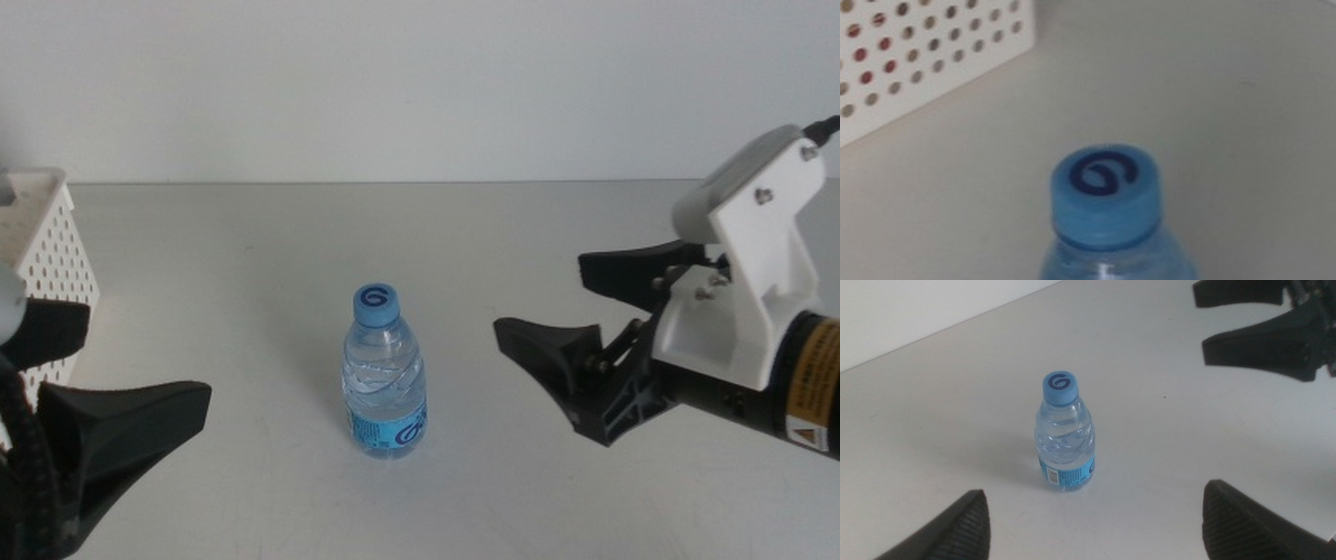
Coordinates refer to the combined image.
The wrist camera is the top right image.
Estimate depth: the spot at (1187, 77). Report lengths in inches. 22.7
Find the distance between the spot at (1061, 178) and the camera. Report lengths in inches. 9.3
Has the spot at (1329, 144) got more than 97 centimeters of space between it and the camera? Nope.
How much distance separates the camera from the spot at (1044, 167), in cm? 51.0
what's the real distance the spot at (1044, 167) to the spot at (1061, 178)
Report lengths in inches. 10.8
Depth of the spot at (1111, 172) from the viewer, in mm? 234
